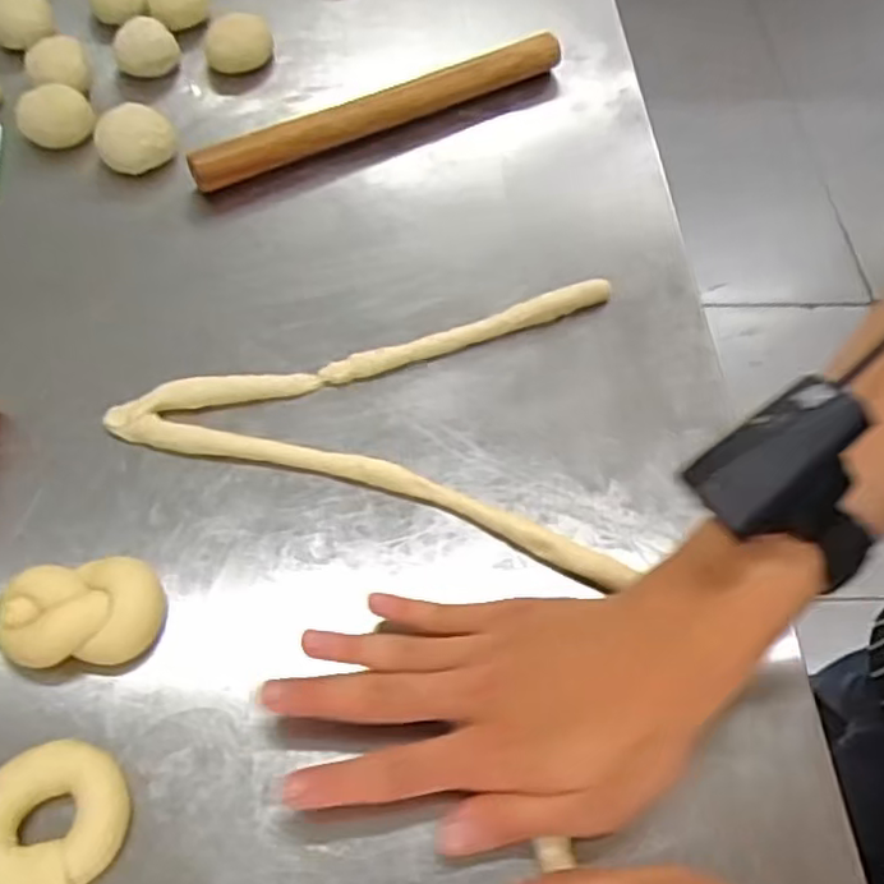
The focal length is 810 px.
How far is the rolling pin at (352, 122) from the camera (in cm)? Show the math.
Edge pixels: (193, 176), (559, 47)
True size ≈ 28.8 cm
Apparent size = √((559 − 193)² + (176 − 47)²) = 388 px
Depth = focal length × true size / apparent size = 810 × 28.8 / 388 = 60.1 cm
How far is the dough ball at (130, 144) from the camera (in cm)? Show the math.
Edge pixels: (93, 139), (177, 139)
True size ≈ 6.0 cm
Apparent size = 177 − 93 = 84 px
Depth = focal length × true size / apparent size = 810 × 6.0 / 84 = 57.9 cm
